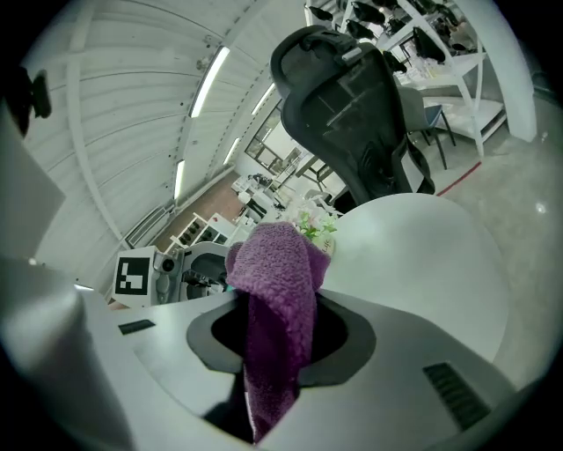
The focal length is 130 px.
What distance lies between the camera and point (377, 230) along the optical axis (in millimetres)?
272

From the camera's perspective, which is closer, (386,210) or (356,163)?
(386,210)

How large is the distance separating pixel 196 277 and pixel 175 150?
337.9 centimetres

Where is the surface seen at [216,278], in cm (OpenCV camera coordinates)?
(-10.7, 9.5, 19.5)

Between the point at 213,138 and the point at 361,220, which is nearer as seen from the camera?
the point at 361,220

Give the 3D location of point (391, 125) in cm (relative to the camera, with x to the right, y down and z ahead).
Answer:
(42.5, -37.3, 36.8)

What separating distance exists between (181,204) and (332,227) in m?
4.70

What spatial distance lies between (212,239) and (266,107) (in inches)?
185.46

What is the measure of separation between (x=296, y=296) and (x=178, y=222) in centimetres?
460.2

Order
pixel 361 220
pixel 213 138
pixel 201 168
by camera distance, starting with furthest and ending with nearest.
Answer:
pixel 201 168, pixel 213 138, pixel 361 220

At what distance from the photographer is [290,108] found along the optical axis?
0.827 feet

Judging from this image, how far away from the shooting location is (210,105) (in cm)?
209.9

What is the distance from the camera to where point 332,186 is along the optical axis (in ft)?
6.85

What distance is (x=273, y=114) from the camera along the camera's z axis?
156.32 inches

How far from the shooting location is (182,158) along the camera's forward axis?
93.24 inches

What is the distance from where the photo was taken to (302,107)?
24.7cm

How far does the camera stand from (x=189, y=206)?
381.3cm

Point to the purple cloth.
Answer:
(277,282)
